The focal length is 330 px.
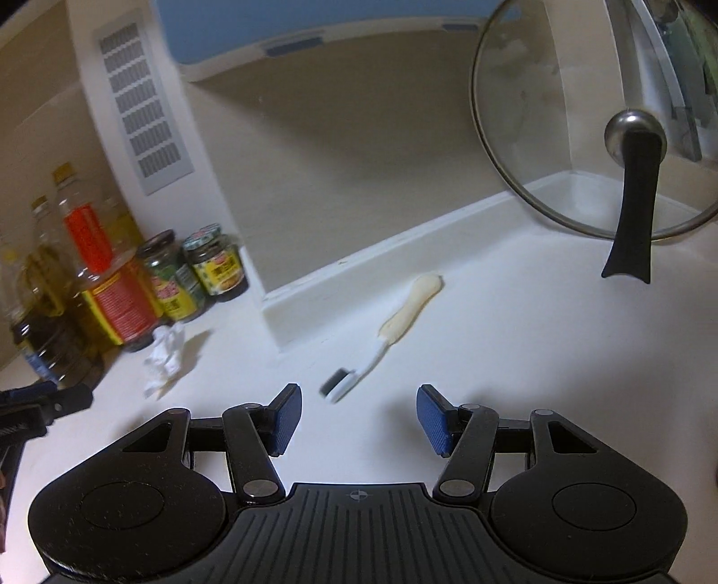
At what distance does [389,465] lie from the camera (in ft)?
0.67

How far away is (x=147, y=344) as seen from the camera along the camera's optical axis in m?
0.42

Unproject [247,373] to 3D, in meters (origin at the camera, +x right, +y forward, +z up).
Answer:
(-0.110, 0.320, -0.063)

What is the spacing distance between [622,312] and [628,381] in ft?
0.27

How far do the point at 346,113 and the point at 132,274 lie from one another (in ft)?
1.15

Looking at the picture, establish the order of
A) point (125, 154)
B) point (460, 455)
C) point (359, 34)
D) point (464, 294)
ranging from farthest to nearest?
1. point (125, 154)
2. point (464, 294)
3. point (359, 34)
4. point (460, 455)

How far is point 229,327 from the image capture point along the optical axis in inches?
15.69

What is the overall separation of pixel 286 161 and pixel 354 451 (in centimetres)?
23.5

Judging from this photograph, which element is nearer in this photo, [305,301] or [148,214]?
[305,301]

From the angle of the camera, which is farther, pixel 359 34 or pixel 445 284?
pixel 445 284

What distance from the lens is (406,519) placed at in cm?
4.9

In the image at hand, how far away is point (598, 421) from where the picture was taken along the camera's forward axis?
6.96 inches

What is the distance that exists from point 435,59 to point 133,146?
0.41 meters

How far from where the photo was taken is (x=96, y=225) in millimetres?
336

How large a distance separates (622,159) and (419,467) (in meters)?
0.31

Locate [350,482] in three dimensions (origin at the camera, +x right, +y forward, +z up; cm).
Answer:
(-0.4, 20.2, -11.3)

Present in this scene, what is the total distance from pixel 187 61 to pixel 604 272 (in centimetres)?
40.2

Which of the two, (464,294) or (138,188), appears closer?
(464,294)

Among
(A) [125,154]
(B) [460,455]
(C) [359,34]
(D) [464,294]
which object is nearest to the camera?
(B) [460,455]

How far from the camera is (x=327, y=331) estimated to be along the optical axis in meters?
0.33

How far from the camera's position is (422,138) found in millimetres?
299

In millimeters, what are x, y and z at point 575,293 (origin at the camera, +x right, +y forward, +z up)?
(214, 279, 16)

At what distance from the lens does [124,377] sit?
377 mm
